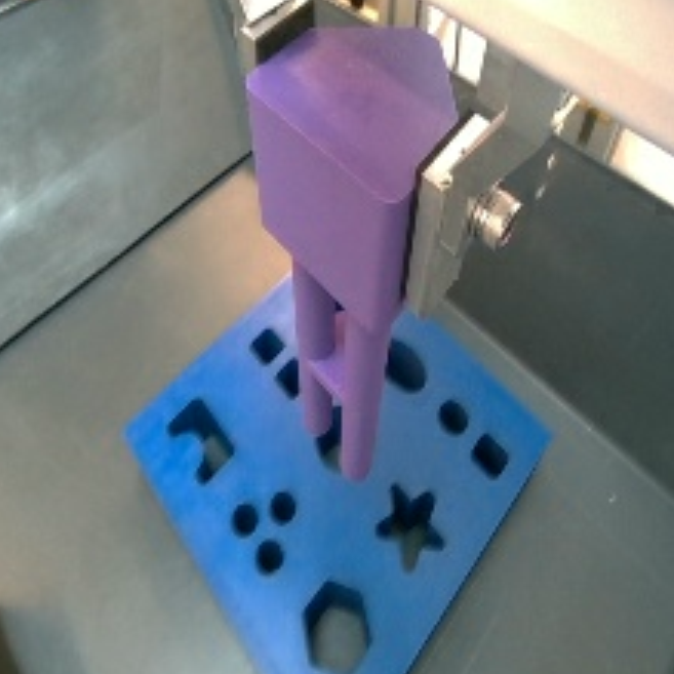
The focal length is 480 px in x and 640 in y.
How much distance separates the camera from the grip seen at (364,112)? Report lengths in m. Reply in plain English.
The estimated depth of the grip seen at (364,112) from the camera is 0.123 metres.

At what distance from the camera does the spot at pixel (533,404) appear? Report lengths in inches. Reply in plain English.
The spot at pixel (533,404) has a depth from the camera of 16.9 inches.

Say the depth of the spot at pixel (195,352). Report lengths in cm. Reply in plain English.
Seen from the camera, the spot at pixel (195,352) lies at a depth of 45.4 centimetres.

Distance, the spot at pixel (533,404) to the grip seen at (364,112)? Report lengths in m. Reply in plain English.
The spot at pixel (533,404) and the grip seen at (364,112) sit about 0.359 metres from each other.

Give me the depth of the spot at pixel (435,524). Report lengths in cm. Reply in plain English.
The spot at pixel (435,524) has a depth from the camera of 33.1 centimetres.

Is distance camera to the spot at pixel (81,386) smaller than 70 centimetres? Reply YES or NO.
YES

